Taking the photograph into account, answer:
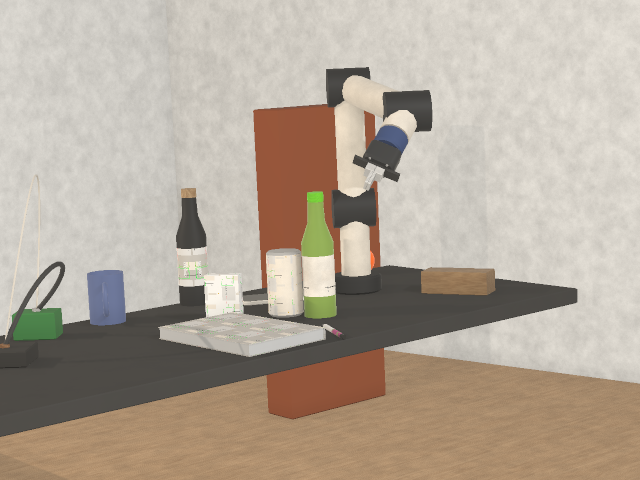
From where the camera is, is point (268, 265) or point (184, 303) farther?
point (184, 303)

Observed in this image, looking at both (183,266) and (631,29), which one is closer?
(183,266)

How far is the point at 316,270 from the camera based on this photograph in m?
2.597

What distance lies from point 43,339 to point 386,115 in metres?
0.748

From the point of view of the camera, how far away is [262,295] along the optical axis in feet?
9.299

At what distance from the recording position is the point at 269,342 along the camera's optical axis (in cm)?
233.4

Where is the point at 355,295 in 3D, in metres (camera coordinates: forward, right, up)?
(2.834, 0.071, -0.111)

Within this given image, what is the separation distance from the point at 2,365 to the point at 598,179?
3.119 metres

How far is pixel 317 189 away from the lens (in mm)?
4713

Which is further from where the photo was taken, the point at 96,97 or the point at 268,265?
the point at 96,97

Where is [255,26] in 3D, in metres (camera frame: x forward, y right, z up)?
(5.977, -0.273, 0.904)

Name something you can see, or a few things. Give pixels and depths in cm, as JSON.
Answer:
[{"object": "bottle", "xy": [318, 262], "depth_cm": 259.5}, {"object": "box", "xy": [223, 293], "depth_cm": 259.6}]

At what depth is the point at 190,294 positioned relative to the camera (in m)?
2.791

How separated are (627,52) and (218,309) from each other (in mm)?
2694

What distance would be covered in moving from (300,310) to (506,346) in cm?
282.3

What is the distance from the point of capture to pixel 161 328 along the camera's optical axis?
247.8 cm

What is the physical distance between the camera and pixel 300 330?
239.6cm

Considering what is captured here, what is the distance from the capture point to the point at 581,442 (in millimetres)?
4300
